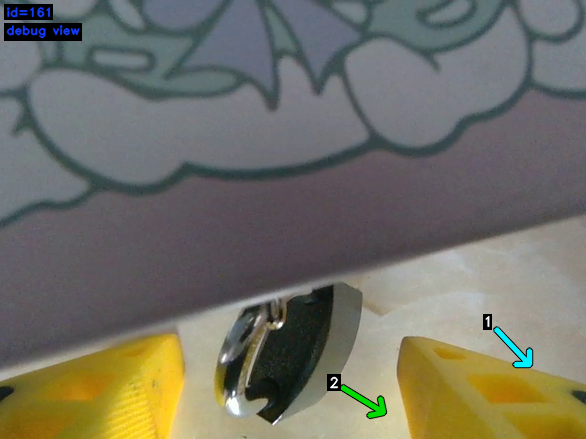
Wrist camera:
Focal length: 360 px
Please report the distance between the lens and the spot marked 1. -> Approximately 108 mm
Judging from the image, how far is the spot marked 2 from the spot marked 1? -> Approximately 48 mm
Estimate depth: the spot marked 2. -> Approximately 100 mm
